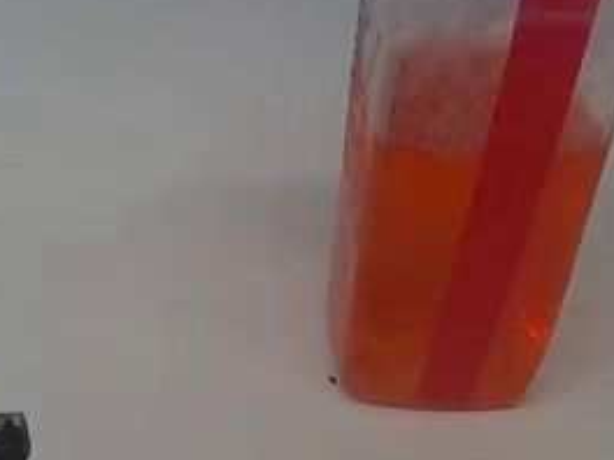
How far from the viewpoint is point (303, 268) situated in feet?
0.76

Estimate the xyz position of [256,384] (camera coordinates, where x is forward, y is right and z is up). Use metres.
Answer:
(0.198, -0.011, -0.034)

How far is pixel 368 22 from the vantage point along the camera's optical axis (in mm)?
155

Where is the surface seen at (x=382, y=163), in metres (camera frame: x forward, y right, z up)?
(0.160, 0.013, 0.011)

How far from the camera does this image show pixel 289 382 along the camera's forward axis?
0.20m

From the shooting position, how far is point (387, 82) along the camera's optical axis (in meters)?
0.15

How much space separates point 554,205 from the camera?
16.3 cm

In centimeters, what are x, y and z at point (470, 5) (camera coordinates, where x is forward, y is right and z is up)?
(14.3, 2.4, 3.3)

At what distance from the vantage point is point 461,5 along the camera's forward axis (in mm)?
143

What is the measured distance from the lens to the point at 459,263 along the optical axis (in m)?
0.17

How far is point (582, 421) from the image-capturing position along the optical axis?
196 mm

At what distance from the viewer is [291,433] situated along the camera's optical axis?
0.612 feet
